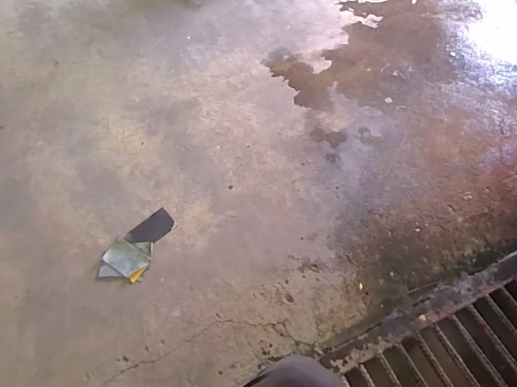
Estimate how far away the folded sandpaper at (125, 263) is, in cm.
92.2
